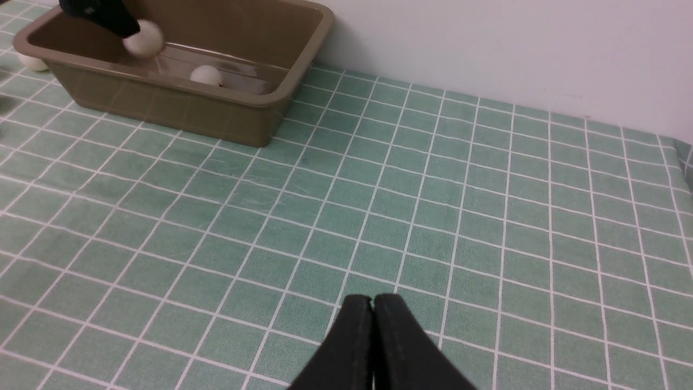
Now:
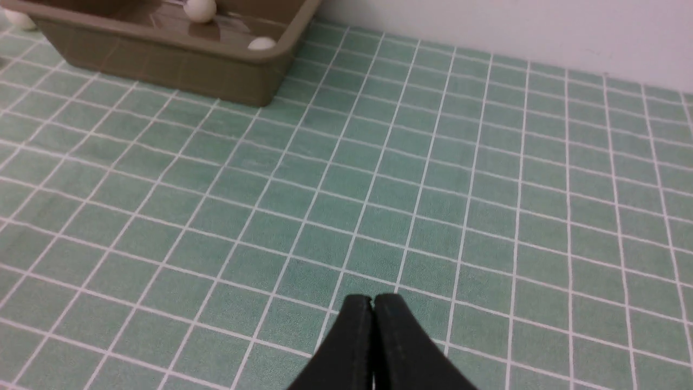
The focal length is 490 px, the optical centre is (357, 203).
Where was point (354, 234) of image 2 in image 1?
[347, 270]
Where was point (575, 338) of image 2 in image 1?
[556, 372]
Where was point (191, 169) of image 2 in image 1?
[192, 207]
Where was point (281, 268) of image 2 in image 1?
[277, 303]
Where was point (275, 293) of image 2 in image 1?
[271, 328]
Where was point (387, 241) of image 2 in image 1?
[379, 278]
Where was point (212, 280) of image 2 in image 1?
[211, 316]
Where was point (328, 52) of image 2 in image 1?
[324, 95]
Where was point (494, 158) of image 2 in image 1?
[481, 198]
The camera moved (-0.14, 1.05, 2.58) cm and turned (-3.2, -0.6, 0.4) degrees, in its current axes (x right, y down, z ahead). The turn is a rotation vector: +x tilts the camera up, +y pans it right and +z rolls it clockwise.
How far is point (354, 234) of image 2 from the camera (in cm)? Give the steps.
In image 1: (347, 270)
Lens distortion: small
Corrected for the turn = (347, 270) rotated by (3.2, 0.6, -0.4) degrees = (353, 242)
Shift in y = 242 − 234 = 8 px, too small to triangulate
Depth by eye ≈ 45.0 cm
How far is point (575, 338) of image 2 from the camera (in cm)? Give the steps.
In image 1: (556, 372)
Lens distortion: small
Corrected for the turn = (556, 372) rotated by (3.2, 0.6, -0.4) degrees = (560, 341)
Shift in x = 560 − 575 = -15 px
Pixels from centre = 560 − 357 = 203 px
Depth = (focal length × move right − pixels from centre × move ahead) / shift = (490 × (-0.14) − 203 × 2.58) / (-15) = (-68.6 − 523.74) / (-15) = -592.34 / (-15) = 39.5 cm
